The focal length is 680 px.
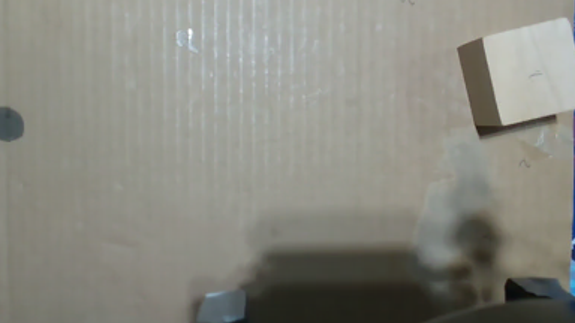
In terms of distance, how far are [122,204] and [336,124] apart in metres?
0.142

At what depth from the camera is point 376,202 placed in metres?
0.425

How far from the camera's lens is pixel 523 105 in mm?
372

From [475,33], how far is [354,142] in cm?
10.0

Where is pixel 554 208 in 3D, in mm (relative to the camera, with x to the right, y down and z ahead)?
(165, 29, 432)

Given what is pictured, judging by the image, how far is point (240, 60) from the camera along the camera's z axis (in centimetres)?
41.6

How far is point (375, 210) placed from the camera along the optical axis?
0.425 m

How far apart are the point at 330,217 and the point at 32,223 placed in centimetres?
18.5

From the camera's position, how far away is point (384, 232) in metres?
0.426

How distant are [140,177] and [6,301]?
0.113 metres

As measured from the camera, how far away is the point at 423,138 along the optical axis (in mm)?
424

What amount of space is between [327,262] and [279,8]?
0.161 m

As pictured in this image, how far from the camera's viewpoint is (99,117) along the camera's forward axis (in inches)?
16.29

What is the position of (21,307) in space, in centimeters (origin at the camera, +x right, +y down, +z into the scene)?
(-16.5, 9.1, 41.8)

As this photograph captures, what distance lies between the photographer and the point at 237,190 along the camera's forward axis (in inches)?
16.55

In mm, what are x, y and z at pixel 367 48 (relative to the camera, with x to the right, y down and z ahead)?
(49, -70, 420)

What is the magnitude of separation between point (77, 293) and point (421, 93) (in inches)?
9.74

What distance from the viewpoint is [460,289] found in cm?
43.1
